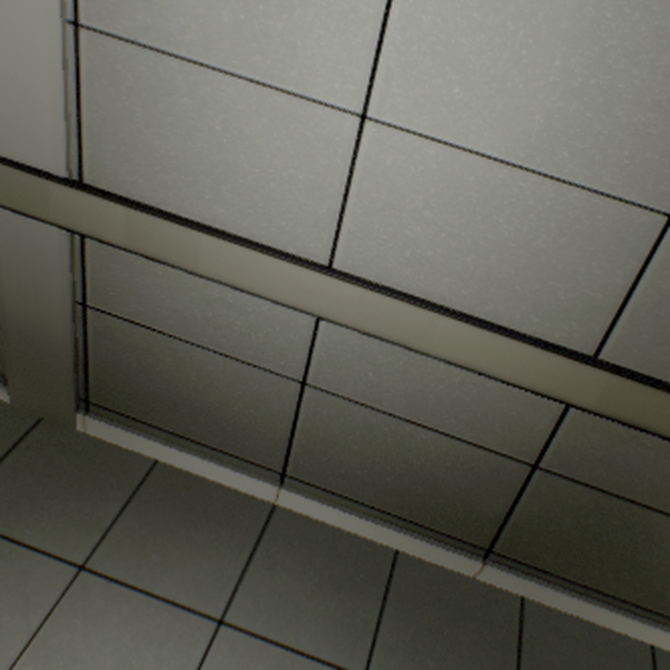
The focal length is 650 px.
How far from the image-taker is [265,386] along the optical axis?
231cm

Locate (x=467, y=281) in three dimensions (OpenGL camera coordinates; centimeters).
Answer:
(38, 16, -181)

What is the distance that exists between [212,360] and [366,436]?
1.95ft

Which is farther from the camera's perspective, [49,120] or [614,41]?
[49,120]

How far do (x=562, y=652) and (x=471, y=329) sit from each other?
1.33 m

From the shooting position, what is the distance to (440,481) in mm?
2327

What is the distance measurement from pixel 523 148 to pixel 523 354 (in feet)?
2.00

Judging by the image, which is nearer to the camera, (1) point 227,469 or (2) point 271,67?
(2) point 271,67

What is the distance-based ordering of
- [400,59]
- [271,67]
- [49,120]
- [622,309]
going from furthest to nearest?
[49,120] > [622,309] > [271,67] > [400,59]

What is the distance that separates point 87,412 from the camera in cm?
269

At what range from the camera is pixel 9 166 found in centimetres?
201

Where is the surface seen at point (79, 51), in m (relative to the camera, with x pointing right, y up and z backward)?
(-0.69, 0.78, -1.75)

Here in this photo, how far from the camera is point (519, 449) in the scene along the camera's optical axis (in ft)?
6.97

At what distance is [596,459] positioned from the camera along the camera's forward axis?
2052 mm

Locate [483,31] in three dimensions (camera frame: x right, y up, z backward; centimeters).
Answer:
(34, 70, -139)

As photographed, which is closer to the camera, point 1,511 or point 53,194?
point 53,194

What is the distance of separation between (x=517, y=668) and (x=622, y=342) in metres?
1.26

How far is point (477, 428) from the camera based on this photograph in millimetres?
2129

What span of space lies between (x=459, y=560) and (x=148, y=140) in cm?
185

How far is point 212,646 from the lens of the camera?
224 centimetres

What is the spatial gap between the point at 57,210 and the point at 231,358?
72cm

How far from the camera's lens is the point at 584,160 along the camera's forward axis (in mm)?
1495

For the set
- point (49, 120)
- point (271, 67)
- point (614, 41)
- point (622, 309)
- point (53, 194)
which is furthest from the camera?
point (53, 194)
